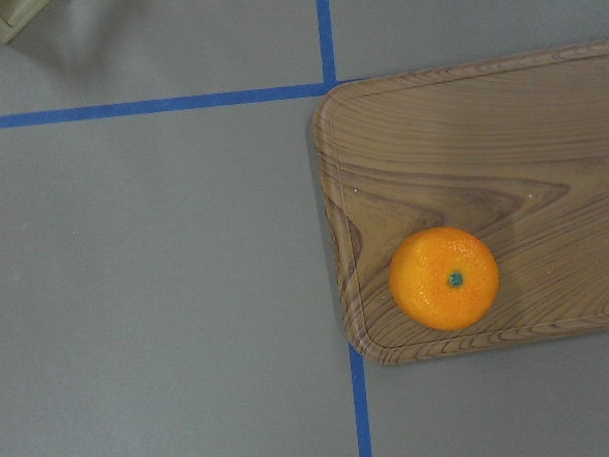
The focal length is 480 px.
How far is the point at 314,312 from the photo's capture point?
37.7cm

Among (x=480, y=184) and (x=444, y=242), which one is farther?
(x=480, y=184)

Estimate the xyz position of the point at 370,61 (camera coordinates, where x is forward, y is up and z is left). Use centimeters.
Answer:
(38.2, 13.1, -5.2)

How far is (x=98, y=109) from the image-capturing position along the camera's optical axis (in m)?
0.383

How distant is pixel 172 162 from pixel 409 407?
266mm

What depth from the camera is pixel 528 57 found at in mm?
371

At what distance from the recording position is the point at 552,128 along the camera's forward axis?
0.369m

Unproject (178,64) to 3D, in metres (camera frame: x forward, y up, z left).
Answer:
(0.383, 0.130, 0.100)

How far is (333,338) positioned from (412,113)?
18.3 cm

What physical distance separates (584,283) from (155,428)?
0.349 meters

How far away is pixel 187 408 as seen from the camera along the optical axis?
376 mm

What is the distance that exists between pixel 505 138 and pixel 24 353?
1.347 feet

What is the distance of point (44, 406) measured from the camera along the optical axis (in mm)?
377

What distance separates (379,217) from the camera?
0.368 metres

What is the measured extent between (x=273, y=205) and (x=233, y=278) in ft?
0.216

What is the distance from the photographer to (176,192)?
1.249 ft

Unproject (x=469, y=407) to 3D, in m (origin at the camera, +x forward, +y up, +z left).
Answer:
(0.374, -0.139, -0.128)

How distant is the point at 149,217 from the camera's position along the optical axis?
0.380 m

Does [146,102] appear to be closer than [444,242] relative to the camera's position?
No

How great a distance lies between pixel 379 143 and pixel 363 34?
0.293ft

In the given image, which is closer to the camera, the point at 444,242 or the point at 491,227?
the point at 444,242
